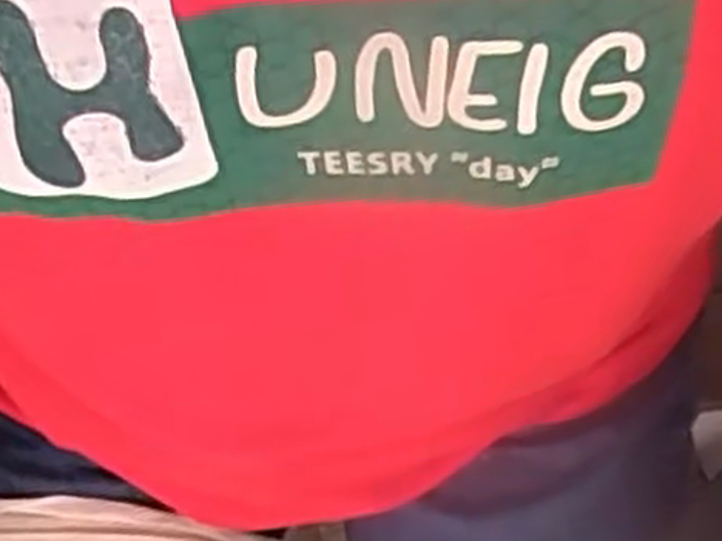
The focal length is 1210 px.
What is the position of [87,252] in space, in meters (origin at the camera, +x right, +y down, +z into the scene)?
(-0.077, -0.005, 0.346)

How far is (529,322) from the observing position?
1.125ft

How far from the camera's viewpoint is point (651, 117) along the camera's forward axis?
27.3 cm

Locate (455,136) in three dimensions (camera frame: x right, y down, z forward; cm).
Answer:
(2.2, -3.1, 28.0)

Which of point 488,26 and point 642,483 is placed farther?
point 642,483

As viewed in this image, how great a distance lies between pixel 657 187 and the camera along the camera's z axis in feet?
1.002

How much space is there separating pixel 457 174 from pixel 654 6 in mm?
64

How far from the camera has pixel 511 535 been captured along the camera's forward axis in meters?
0.472

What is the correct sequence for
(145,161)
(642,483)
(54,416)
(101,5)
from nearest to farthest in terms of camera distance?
(101,5), (145,161), (54,416), (642,483)

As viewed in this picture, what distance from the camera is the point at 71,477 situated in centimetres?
48.7

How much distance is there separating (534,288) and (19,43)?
0.484ft

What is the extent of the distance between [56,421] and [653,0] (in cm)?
28.6

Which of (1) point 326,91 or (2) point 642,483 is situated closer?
(1) point 326,91

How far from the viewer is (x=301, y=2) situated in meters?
0.255

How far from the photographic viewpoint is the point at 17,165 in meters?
0.287

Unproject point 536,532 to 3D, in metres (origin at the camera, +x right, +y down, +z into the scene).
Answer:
(0.069, 0.103, 0.471)

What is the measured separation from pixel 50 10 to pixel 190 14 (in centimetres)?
2.8

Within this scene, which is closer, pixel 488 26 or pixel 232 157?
pixel 488 26

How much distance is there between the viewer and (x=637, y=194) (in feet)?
1.000

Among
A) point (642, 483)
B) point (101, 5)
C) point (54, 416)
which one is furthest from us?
point (642, 483)

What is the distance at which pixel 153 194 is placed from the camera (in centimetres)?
29.6

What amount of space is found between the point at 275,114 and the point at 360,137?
0.81 inches

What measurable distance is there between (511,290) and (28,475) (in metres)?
0.253
